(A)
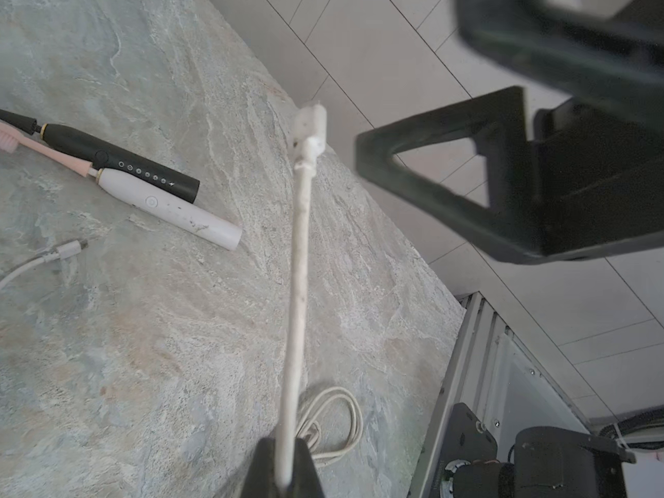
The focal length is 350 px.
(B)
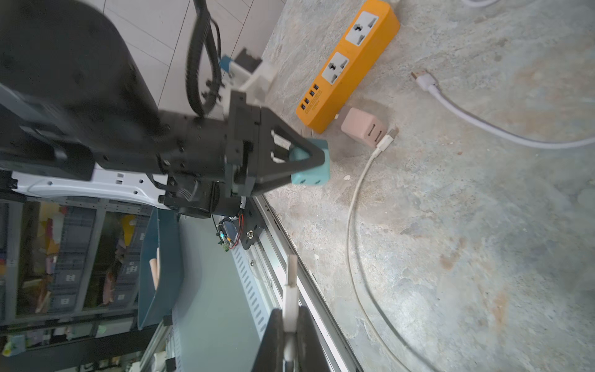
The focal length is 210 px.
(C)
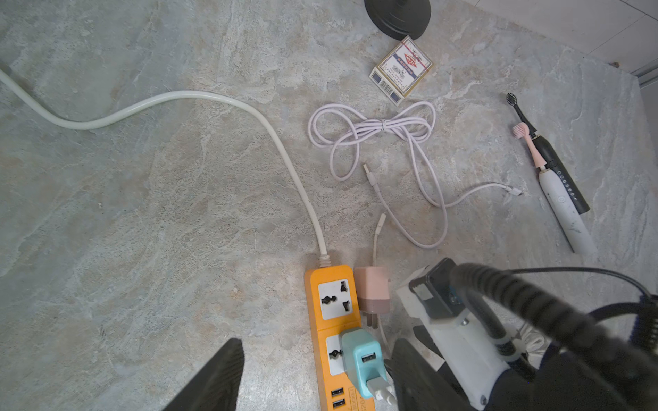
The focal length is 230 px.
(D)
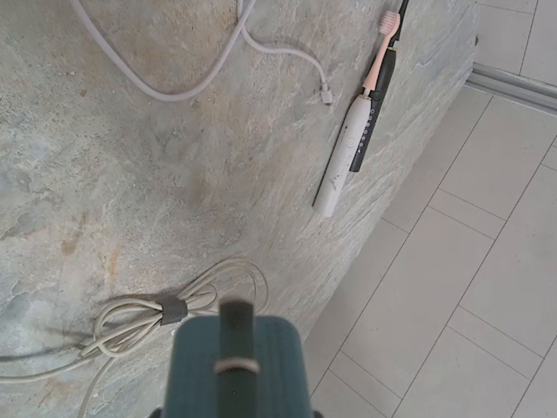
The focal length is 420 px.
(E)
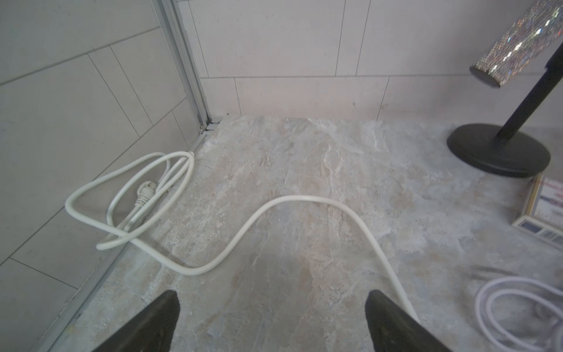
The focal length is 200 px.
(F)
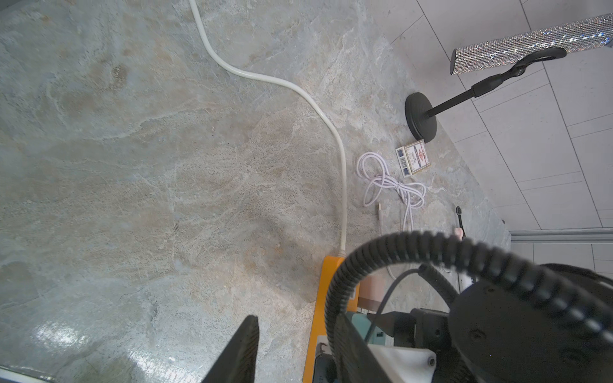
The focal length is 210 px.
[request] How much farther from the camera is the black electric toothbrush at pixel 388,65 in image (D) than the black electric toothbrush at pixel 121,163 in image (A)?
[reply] 17.8 centimeters
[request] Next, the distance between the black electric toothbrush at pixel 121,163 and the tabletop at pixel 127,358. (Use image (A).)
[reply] approx. 15.8 centimeters
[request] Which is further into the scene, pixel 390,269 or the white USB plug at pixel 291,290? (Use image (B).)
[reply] pixel 390,269
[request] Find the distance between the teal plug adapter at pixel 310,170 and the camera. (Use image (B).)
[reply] approx. 23.1 centimeters
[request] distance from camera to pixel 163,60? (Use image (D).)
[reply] approx. 24.6 centimeters
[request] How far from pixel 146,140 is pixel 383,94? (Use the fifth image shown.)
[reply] approx. 44.6 centimeters
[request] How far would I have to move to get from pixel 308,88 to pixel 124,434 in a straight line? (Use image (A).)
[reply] approx. 50.8 centimeters
